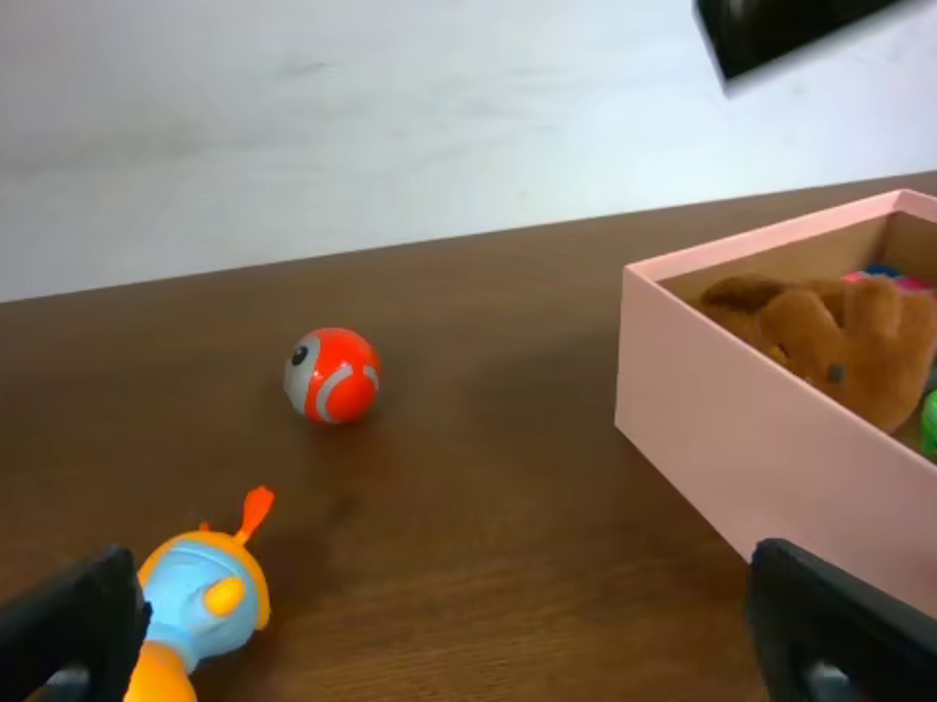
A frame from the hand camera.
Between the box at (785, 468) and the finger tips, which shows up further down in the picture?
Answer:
the finger tips
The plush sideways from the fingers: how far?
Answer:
right: 19.4 cm
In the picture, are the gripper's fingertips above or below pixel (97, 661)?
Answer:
above
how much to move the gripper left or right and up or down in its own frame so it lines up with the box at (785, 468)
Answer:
right: 13.1 cm; down: 7.9 cm
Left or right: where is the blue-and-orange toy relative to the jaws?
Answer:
left
